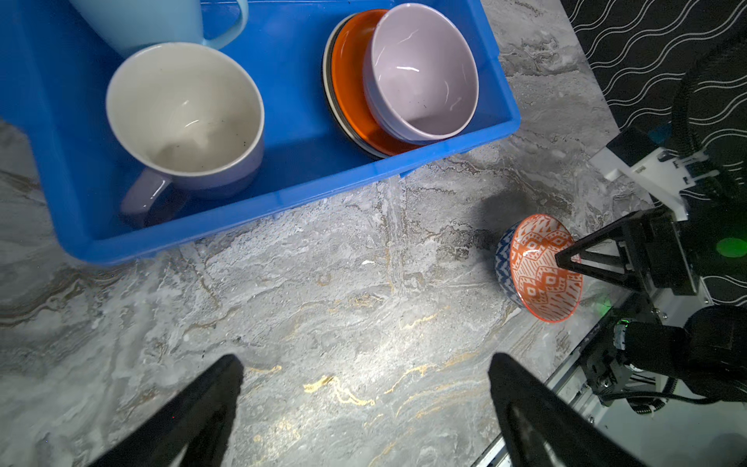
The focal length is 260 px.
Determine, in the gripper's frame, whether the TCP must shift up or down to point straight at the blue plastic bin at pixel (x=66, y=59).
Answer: up
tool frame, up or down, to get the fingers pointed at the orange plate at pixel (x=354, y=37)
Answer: up
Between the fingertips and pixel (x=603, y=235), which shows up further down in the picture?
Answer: the fingertips
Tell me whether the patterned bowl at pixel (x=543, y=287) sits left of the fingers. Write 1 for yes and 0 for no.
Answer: 0
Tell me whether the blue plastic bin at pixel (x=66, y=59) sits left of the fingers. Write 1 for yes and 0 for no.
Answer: 1
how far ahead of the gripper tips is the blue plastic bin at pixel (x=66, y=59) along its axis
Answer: approximately 13.2 cm
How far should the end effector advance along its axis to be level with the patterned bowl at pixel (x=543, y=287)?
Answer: approximately 20.4 cm
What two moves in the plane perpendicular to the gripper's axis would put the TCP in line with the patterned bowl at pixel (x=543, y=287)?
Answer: right: 23.4 cm, down: 14.0 cm
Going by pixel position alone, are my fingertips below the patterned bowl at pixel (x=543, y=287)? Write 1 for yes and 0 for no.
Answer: 1
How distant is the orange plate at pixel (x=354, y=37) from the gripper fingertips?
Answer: approximately 27.9 cm
